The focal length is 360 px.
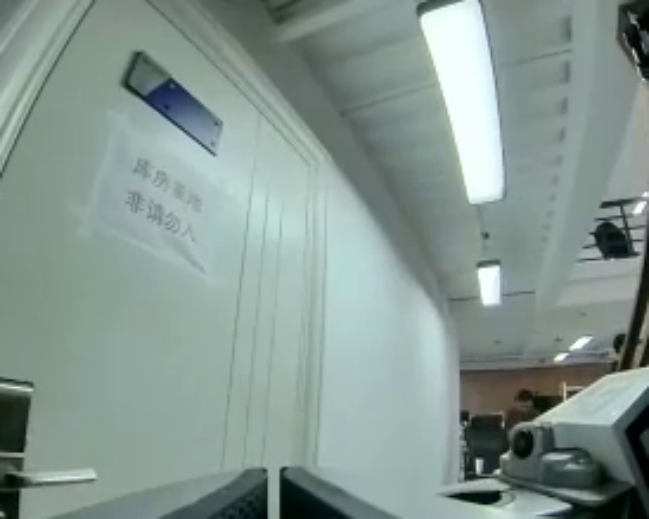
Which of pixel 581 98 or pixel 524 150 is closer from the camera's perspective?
pixel 581 98

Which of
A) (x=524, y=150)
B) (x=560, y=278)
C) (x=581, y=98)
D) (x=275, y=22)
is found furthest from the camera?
(x=560, y=278)

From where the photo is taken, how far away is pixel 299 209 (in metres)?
1.218

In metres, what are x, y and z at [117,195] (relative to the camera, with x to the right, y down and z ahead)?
(-0.373, -0.124, 0.584)

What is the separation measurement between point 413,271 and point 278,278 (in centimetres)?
193.9

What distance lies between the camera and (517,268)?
3.670m

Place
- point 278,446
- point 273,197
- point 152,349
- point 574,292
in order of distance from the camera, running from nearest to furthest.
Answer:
1. point 152,349
2. point 278,446
3. point 273,197
4. point 574,292

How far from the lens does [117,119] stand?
0.602m

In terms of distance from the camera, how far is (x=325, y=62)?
1.556 metres

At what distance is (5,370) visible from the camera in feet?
1.183

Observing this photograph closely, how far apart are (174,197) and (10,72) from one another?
15.30 inches

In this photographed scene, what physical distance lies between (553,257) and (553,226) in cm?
34.1

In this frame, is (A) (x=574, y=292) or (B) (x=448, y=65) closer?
(B) (x=448, y=65)

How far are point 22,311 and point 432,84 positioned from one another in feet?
5.950

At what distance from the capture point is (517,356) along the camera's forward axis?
14.147ft

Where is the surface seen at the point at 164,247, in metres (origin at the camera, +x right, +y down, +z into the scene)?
(-0.318, -0.028, 0.670)

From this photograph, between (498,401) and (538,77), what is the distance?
12.395ft

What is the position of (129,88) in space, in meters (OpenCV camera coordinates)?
(-0.387, -0.360, 0.636)

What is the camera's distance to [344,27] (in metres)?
1.382

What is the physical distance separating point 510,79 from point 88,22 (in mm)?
1723

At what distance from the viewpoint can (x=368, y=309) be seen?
175.1 cm

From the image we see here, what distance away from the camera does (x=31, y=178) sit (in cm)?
44.0

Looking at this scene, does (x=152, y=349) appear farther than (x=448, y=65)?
No
